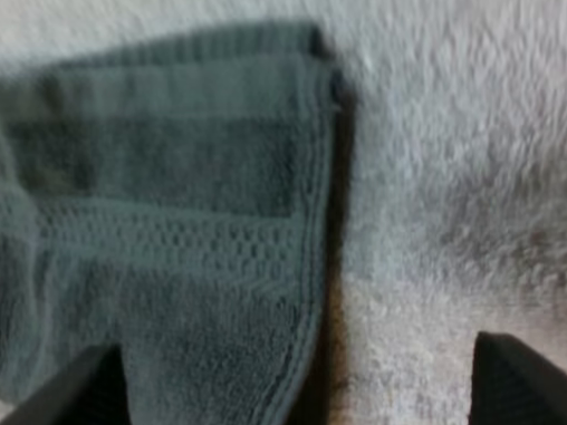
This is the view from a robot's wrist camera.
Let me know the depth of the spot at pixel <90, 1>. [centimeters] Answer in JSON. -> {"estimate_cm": 26.0}
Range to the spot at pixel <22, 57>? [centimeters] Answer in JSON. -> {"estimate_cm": 29.1}
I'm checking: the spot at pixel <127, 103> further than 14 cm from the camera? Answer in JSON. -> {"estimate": true}
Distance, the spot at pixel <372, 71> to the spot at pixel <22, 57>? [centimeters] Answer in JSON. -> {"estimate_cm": 17.4}
